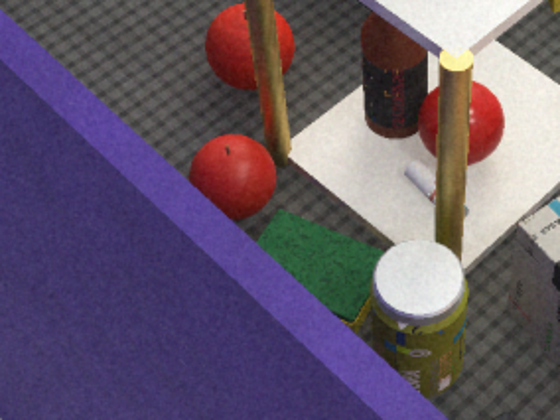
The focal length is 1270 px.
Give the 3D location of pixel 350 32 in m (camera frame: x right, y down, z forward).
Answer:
(0.066, -0.170, 1.217)

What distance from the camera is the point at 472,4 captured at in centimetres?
82.9

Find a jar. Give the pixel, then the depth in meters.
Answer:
(420, 314), 0.890 meters

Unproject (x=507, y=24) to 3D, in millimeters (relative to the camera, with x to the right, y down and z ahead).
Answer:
(149, -123, 827)

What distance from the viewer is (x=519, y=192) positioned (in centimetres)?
108.1

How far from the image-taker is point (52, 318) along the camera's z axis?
3.516ft

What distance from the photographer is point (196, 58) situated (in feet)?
3.978

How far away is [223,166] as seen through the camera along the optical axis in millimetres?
1057

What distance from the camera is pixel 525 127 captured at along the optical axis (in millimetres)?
1120

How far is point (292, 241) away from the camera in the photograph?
1053mm

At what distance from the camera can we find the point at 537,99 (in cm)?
113.7

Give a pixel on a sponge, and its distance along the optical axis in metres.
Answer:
(324, 265), 1.038 metres
